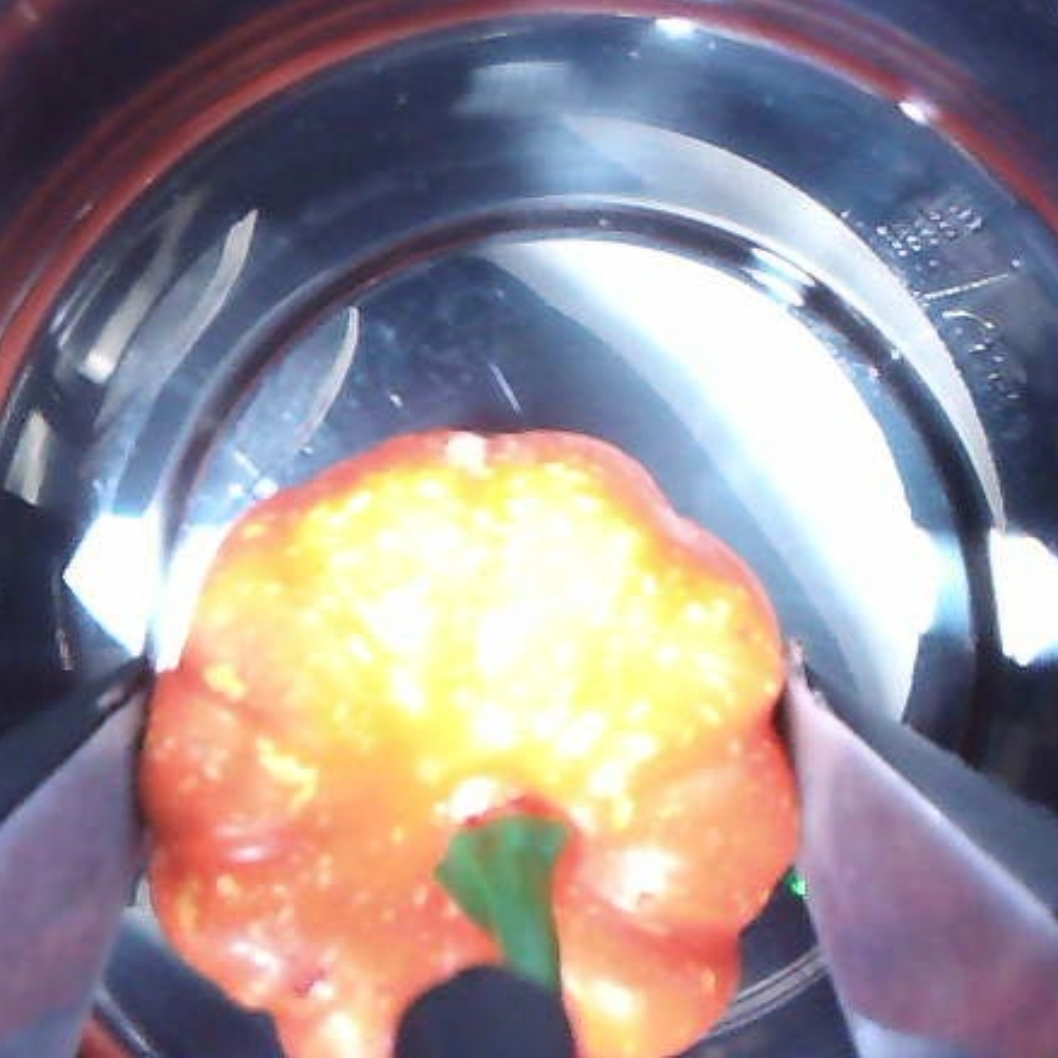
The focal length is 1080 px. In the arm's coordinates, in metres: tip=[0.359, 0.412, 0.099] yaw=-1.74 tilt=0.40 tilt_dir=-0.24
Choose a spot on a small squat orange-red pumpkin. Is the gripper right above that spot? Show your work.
Small squat orange-red pumpkin: at (473, 700)
Going straight down, the gripper lands at: (466, 685)
Offset right in the picture ≈ -0.001 m
Offset up in the picture ≈ 0.003 m
Picture right, in the arm's axes = (cos(yaw), sin(yaw)) = (cos(-1.74), sin(-1.74)) = (-0.168, -0.986)
Picture up, in the arm's axes = (-sin(yaw), cos(yaw)) = (0.986, -0.168)
Move = offset right · picture right + offset up · picture up = -0.001 · (-0.168, -0.986) + 0.003 · (0.986, -0.168) = (0.003, 0.000) m
New position = tip + move = (0.359, 0.412) + (0.003, 0.000) = (0.362, 0.412) m
Length of the move = √(0.003² + 0.000²) = 0.003 m
Lined up (within 0.02 m)? 0.003 < 0.02, so yes
